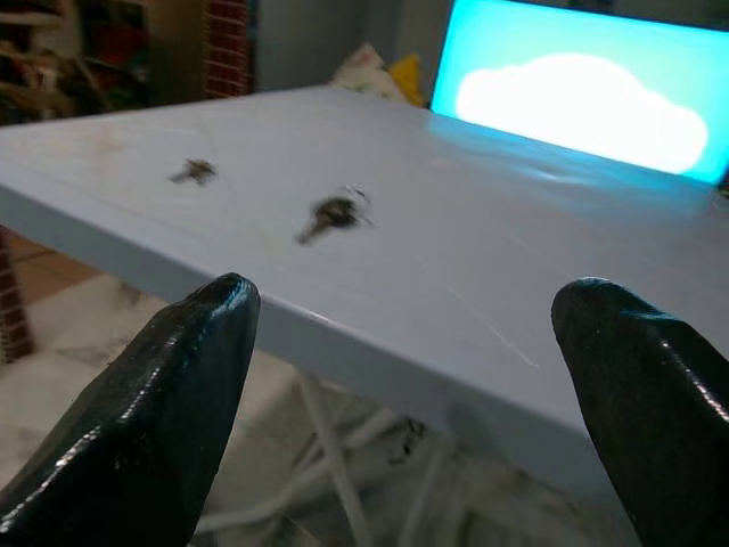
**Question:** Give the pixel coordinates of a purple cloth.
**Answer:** This image doesn't seem to have a purple cloth in it.

**Question:** Less than 30cm from the camera: is that where pixel (502, 223) is? (yes/no)
**Answer:** No

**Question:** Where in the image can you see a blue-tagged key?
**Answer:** This image doesn't seem to have a blue-tagged key in it.

**Question:** Where in the image can you see a small key?
**Answer:** (195, 170)

